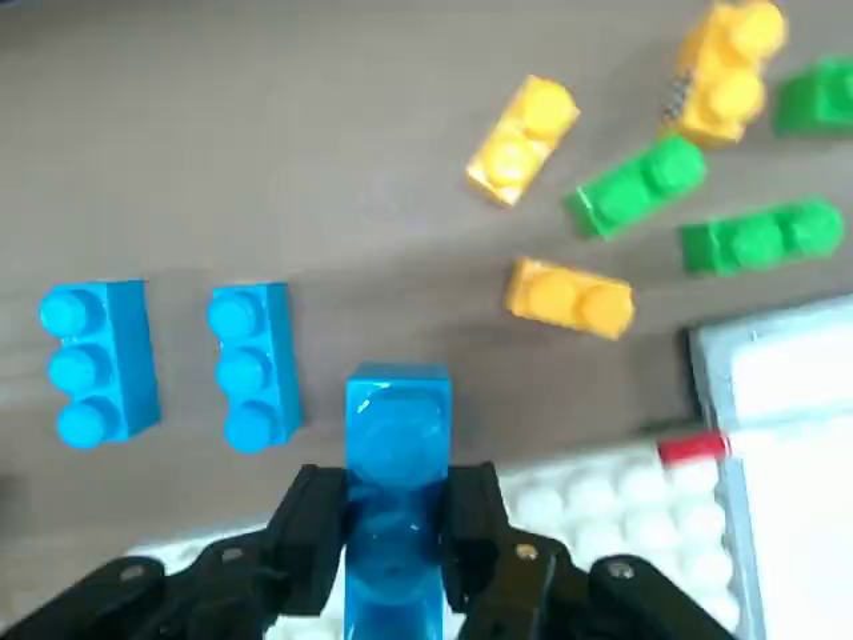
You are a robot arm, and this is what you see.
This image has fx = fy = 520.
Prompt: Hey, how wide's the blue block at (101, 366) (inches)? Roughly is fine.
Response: Close to 2 in.

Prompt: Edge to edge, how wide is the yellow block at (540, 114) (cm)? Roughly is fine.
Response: Close to 3 cm.

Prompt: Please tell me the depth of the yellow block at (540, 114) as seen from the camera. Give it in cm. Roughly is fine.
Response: 26 cm or so.

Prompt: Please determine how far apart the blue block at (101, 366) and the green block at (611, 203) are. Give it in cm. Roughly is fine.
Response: Roughly 29 cm.

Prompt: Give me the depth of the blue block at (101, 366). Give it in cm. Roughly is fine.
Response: It's 29 cm away.

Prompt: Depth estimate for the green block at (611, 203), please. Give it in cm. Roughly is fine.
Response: About 27 cm.

